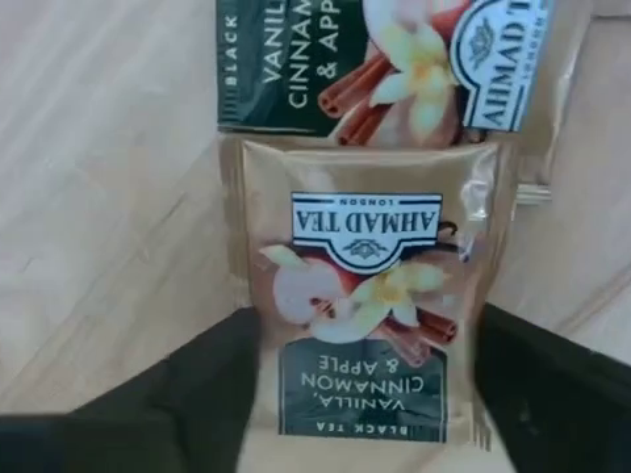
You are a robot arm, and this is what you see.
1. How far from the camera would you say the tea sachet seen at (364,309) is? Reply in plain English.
Looking through the camera, the tea sachet seen at (364,309) is about 3.4 in away.
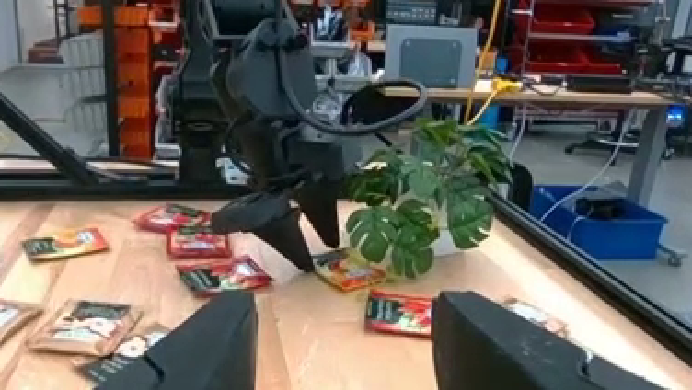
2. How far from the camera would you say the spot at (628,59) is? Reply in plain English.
Looking through the camera, the spot at (628,59) is about 142.3 in away.
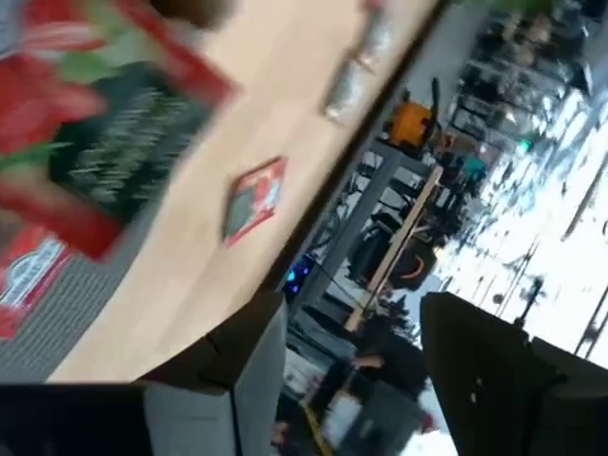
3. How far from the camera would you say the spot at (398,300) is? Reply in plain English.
Looking through the camera, the spot at (398,300) is about 111.2 in away.
